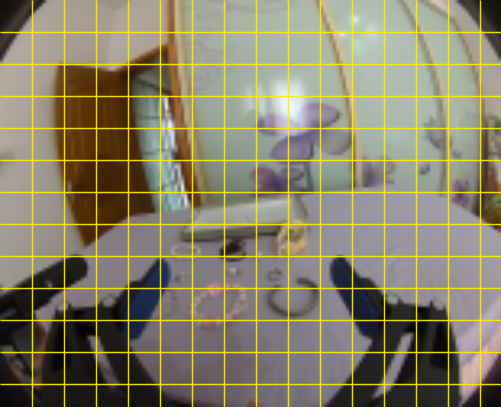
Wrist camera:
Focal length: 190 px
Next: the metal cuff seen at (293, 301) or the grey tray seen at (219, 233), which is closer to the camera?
the metal cuff
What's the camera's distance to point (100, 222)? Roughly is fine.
about 1204 millimeters
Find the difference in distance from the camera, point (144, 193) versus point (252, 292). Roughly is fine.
about 1601 millimeters
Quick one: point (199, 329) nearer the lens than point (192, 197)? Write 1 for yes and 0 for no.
1
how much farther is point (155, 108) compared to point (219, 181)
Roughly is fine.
about 1351 millimeters
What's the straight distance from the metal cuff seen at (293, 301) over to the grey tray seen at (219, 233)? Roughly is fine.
about 239 millimeters
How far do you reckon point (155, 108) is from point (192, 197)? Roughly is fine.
about 2196 millimeters
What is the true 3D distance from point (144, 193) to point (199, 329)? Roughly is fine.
about 1997 millimeters
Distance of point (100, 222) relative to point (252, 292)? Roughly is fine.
about 1541 millimeters
